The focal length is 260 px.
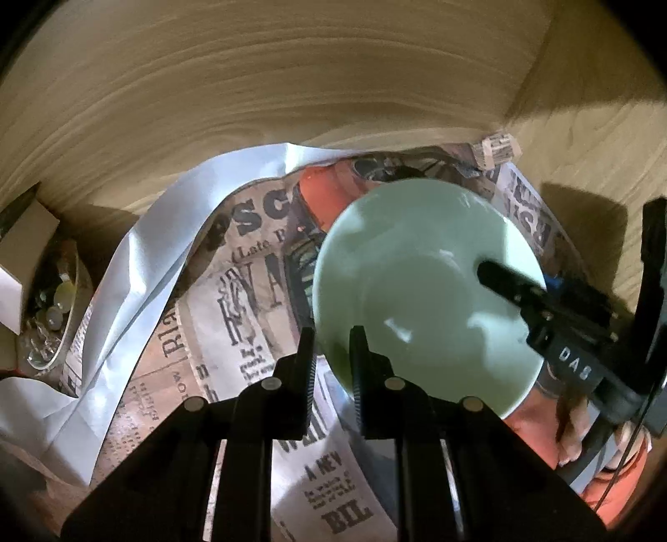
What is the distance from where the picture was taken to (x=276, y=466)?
0.363ft

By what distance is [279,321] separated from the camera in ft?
0.48

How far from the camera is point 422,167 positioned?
0.22 meters

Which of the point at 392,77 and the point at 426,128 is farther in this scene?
the point at 426,128

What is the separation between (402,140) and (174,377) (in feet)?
0.81

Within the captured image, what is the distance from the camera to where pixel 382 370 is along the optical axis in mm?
88

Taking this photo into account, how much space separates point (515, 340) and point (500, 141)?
0.20 meters

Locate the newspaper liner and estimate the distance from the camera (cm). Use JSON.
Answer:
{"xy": [250, 300], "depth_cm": 15.1}

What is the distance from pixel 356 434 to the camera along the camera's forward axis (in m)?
0.12

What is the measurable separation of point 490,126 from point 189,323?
1.054ft

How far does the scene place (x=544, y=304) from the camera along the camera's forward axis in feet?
0.33

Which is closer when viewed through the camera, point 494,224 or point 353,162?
point 494,224

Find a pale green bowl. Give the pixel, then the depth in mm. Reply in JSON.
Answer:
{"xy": [417, 292], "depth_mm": 160}

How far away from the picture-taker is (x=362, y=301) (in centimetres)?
15.1

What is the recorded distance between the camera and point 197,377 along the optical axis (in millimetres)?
128

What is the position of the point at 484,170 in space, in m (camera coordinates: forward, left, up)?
(0.221, -0.159, 0.104)

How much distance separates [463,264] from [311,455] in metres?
0.16

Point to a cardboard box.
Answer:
(25,246)

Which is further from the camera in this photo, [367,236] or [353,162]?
[353,162]

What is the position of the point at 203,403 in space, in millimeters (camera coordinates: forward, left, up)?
(65, 41, -43)

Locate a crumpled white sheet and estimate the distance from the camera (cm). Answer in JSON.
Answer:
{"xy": [159, 250], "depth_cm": 13.5}
